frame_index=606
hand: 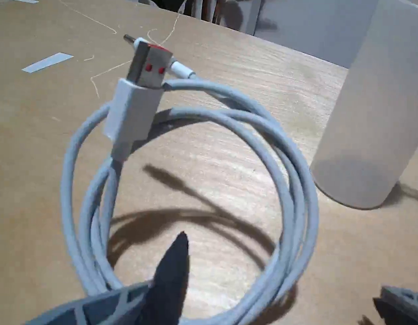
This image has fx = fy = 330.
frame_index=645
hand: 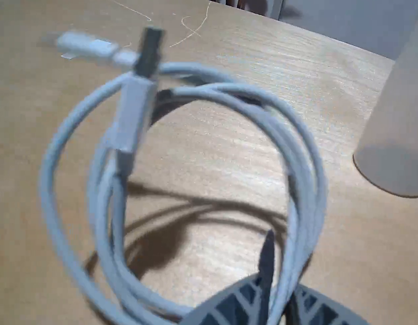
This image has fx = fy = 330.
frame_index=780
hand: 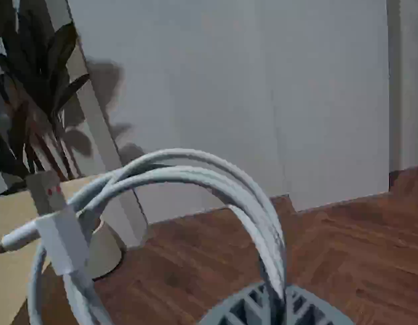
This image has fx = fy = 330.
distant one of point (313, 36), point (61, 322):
point (313, 36)
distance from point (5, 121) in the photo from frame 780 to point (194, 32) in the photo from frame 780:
89.6 cm
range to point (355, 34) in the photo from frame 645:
142.3 cm
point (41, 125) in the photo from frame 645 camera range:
18.2 cm
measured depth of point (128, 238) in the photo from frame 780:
166.1 cm
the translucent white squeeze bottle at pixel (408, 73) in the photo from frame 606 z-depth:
12.8 cm
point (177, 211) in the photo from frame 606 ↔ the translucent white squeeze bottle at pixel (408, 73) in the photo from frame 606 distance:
12.1 cm
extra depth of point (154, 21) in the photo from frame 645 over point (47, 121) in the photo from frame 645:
15.5 cm
